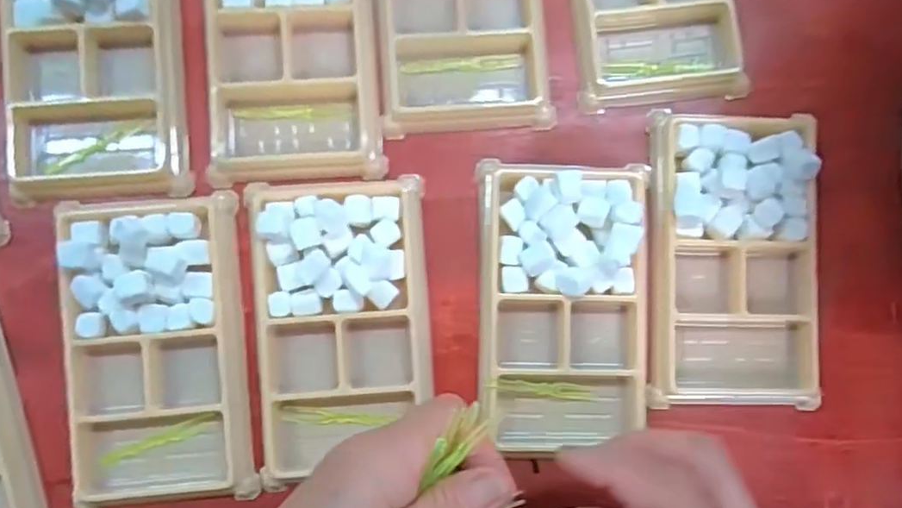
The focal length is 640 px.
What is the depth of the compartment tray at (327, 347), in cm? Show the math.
Opposite edges: (265, 185), (283, 488)
Actual span ~ 13.6 cm
Span in pixels = sqrt((283 - 265)**2 + (488 - 185)**2) = 304 px
Depth = focal length * actual span / span in pixels = 640 * 13.6 / 304 = 28.6 cm
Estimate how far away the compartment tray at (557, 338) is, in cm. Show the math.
Opposite edges: (546, 165), (546, 456)
Actual span ~ 13.3 cm
Span in pixels = 456 - 165 = 291 px
Depth = focal length * actual span / span in pixels = 640 * 13.3 / 291 = 29.3 cm
